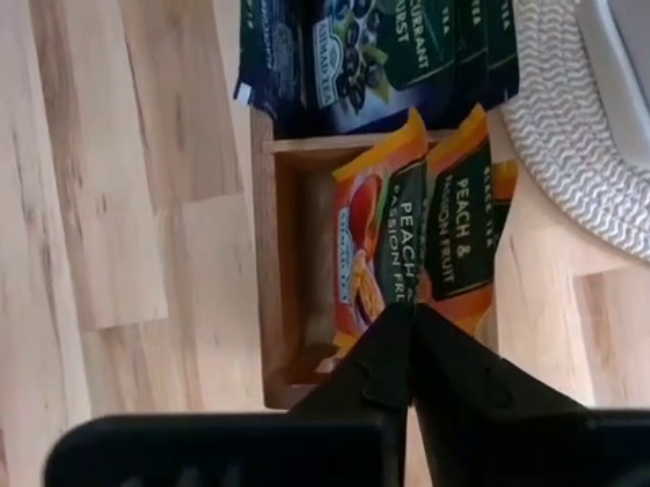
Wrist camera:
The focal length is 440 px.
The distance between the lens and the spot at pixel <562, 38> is 173 mm.
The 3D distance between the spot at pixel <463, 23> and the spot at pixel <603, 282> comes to 122 mm.
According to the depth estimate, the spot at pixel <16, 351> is 219 mm from the camera.
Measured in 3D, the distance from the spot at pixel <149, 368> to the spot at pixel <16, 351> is 65 mm.
